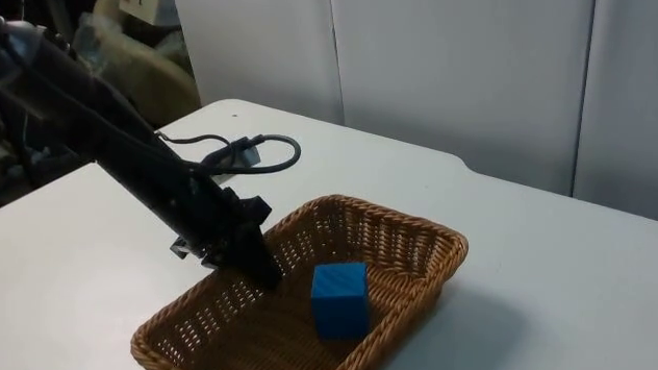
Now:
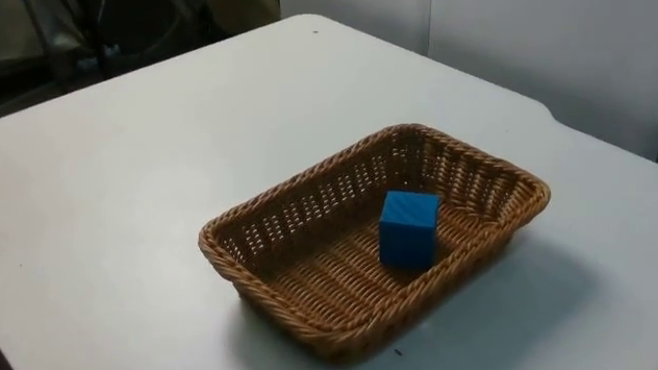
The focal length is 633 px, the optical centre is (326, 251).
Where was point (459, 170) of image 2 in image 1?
[382, 233]
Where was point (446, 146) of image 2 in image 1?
[365, 212]
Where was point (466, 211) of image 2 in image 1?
[396, 271]
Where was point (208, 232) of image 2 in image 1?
[140, 338]
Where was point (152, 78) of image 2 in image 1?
[76, 186]
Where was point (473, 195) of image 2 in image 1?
[398, 255]
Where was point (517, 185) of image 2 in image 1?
[437, 239]
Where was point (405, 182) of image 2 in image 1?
[333, 252]
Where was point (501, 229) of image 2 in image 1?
[427, 287]
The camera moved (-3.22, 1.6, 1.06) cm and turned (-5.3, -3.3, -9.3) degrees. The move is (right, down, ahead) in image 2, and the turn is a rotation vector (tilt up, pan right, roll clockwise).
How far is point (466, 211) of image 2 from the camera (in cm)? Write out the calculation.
Match in image 1: (396, 271)
Lens distortion: small
Corrected for the turn = (396, 271) rotated by (5.3, 3.3, 9.3) degrees = (434, 227)
Disparity in x = 434 - 466 = -32 px
Pixels from centre = 434 - 326 = 108 px
Depth = (focal length * move right - pixels from centre * move ahead) / disparity = (633 * (-3.22) - 108 * 1.06) / (-32) = (-2038.26 - 114.48) / (-32) = -2152.74 / (-32) = 67.3 cm
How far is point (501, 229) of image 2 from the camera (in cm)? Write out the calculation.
Match in image 1: (427, 287)
Lens distortion: small
Corrected for the turn = (427, 287) rotated by (5.3, 3.3, 9.3) degrees = (462, 248)
Disparity in x = 462 - 501 = -39 px
Pixels from centre = 462 - 326 = 136 px
Depth = (focal length * move right - pixels from centre * move ahead) / disparity = (633 * (-3.22) - 136 * 1.06) / (-39) = (-2038.26 - 144.16) / (-39) = -2182.42 / (-39) = 56.0 cm
